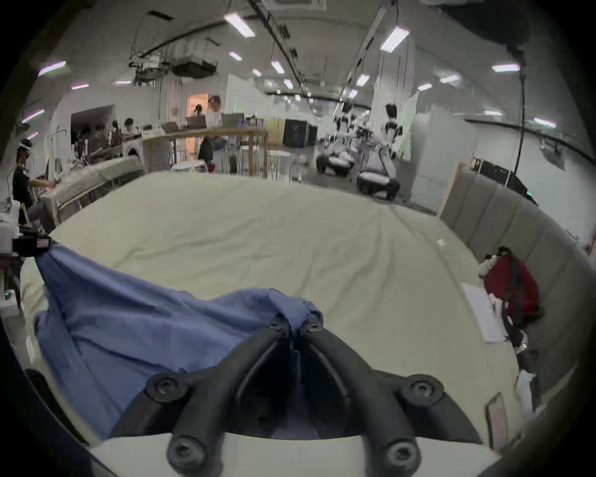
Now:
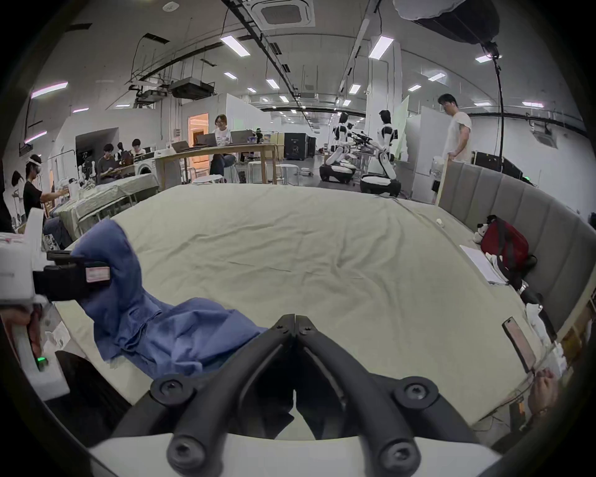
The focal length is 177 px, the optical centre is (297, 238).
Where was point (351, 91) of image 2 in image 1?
[359, 83]
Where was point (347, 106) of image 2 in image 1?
[353, 97]
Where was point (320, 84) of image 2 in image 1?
[328, 73]
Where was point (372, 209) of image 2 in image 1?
[361, 219]
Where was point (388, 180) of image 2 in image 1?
[387, 178]
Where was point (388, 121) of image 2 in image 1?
[394, 116]
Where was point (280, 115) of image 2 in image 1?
[285, 101]
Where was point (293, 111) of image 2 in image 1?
[298, 97]
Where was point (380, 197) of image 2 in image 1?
[374, 202]
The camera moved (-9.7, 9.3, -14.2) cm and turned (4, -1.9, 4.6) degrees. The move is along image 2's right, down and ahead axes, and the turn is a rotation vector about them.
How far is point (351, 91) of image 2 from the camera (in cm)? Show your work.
In image 1: (359, 83)
Lens distortion: too large to triangulate
Depth ~ 526.6 cm
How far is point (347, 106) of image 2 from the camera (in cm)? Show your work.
In image 1: (353, 97)
Lens distortion: too large to triangulate
Depth ~ 650.7 cm
